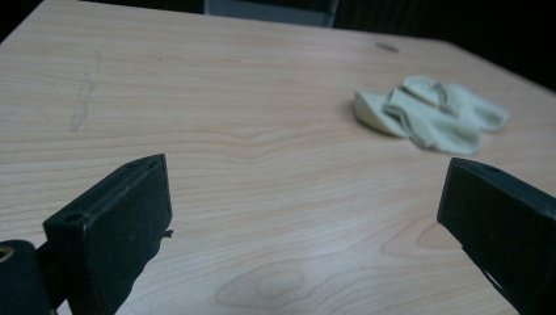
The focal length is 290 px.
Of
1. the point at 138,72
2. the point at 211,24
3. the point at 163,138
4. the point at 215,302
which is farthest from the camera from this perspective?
the point at 211,24

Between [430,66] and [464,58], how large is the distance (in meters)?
0.176

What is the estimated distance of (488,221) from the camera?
0.074 metres

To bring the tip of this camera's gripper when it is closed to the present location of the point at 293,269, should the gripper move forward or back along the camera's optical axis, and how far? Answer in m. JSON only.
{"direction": "forward", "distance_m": 0.035}

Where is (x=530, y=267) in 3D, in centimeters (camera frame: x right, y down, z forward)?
(5.7, 2.5, 6.4)

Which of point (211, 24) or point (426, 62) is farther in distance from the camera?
point (426, 62)

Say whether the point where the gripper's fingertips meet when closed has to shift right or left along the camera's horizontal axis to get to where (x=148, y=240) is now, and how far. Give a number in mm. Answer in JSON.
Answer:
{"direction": "left", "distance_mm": 45}

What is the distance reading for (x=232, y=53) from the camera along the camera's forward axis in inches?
14.93

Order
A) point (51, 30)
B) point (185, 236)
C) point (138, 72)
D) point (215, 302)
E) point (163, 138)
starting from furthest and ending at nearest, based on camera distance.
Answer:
point (51, 30), point (138, 72), point (163, 138), point (185, 236), point (215, 302)

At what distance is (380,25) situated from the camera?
168.3cm

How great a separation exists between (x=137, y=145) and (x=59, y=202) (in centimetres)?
6.1

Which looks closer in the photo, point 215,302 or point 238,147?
point 215,302

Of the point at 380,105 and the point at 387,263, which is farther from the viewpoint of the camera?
the point at 380,105

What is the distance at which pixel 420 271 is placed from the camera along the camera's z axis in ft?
0.531

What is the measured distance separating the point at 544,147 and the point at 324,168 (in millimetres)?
293

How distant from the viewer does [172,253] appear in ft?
0.468

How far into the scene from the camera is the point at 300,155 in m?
0.227

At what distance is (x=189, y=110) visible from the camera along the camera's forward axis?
0.249m

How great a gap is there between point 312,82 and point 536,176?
24.6 cm

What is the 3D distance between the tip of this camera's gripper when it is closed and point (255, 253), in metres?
0.062

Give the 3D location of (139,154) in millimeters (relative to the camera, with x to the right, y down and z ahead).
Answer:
(-95, -2, 194)

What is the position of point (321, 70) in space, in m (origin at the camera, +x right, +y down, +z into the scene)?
(0.059, -0.119, 0.386)

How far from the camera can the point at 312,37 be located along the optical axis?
0.512 meters

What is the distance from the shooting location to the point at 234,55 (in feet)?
1.218

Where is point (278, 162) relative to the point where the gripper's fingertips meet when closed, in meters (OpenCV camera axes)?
(-0.009, -0.004, 0.101)

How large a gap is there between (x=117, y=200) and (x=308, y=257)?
0.115 meters

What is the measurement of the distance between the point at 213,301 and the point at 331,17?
1.730 m
